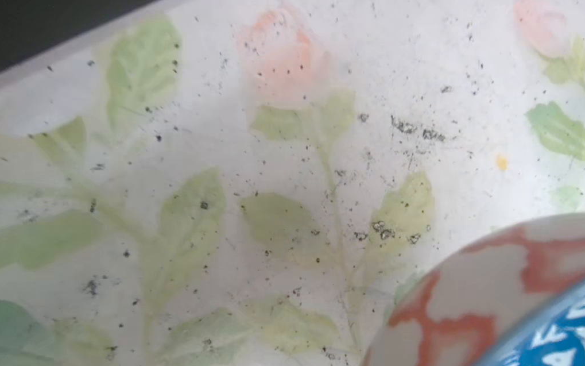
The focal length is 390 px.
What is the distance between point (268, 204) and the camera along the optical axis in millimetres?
183

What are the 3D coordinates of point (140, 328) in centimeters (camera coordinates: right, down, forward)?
(-6.1, 5.6, 17.1)

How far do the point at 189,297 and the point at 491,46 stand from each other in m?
0.201

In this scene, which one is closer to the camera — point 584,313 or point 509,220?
point 584,313

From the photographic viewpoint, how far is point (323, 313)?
7.05 inches

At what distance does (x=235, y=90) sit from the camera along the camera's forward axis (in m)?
0.188

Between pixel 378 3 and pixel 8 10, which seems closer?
pixel 8 10

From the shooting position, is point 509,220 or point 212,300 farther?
point 509,220

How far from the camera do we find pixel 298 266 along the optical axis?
0.181 metres

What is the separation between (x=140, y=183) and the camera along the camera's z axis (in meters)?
0.178

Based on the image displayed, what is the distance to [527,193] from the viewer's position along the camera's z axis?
20.0 cm

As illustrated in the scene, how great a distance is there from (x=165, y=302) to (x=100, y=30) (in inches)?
4.46

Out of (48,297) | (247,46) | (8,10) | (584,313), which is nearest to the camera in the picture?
(584,313)

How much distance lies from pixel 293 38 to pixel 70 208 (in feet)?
0.395

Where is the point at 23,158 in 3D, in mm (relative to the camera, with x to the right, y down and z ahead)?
(-105, -9, 175)

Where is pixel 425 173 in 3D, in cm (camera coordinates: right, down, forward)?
(7.0, -0.5, 19.4)

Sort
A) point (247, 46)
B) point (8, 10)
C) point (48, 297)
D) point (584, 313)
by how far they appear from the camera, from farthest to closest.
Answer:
point (247, 46)
point (48, 297)
point (8, 10)
point (584, 313)

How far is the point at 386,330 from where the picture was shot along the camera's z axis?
0.074 meters

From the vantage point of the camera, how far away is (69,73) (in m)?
0.181

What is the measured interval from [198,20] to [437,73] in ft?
0.403

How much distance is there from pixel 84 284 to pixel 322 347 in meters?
0.102

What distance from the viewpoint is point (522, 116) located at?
205 millimetres

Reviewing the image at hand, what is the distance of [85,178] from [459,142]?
17.7 cm
